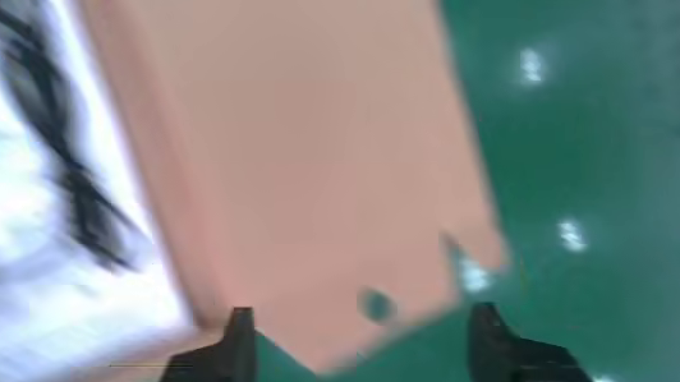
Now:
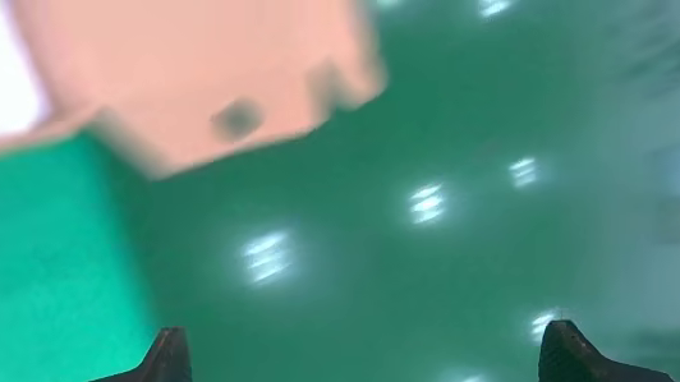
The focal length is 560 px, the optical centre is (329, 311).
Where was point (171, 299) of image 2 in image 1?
out of view
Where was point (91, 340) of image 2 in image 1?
out of view
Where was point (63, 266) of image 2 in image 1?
out of view
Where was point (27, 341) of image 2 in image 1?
out of view
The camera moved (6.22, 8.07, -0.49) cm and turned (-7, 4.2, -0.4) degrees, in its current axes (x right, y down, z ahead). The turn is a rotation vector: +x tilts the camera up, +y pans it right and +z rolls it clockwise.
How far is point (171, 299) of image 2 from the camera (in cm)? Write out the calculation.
In image 1: out of view, so can't triangulate
Depth ≈ 39.8 cm
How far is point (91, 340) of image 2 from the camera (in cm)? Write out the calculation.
In image 1: out of view, so can't triangulate
Depth ≈ 36.1 cm
